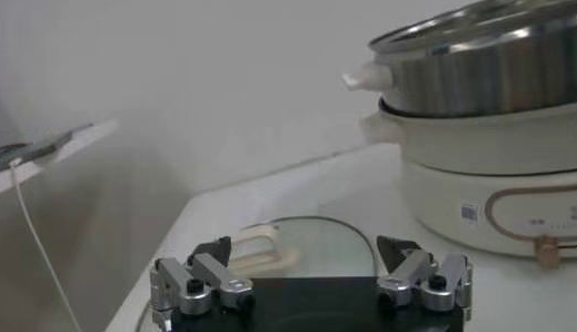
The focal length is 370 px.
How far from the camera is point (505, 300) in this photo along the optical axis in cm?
30.5

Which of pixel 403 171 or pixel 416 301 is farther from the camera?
pixel 403 171

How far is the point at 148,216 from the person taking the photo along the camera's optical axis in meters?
0.82

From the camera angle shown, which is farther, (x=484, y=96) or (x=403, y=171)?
(x=403, y=171)

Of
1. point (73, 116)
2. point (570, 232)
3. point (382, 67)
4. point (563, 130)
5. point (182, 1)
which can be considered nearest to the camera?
point (563, 130)

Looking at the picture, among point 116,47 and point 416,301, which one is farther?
point 116,47

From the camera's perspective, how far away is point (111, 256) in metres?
0.86

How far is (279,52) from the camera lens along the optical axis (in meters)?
0.70

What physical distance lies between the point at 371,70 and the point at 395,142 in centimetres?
8.0

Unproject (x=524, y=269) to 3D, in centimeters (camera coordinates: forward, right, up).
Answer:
(32.9, 21.2, -9.2)

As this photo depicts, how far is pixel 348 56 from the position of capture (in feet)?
2.29

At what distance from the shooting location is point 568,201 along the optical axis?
0.29m

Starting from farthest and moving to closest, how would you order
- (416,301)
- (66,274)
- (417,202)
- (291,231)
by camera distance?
(66,274) > (291,231) > (417,202) > (416,301)

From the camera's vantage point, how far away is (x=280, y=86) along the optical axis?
0.72 metres

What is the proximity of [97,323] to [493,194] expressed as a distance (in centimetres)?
97.9

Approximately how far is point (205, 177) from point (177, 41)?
0.28 m

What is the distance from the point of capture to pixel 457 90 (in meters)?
0.30

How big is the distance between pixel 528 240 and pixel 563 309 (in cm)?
5.8

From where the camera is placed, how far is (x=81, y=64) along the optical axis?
2.339 feet

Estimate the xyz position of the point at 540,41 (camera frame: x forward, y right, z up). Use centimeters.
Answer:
(25.7, 18.0, 8.8)

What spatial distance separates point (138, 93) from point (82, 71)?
0.12 m

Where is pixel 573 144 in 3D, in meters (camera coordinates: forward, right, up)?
(0.277, 0.217, 0.017)

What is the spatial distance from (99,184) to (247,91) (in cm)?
39.1
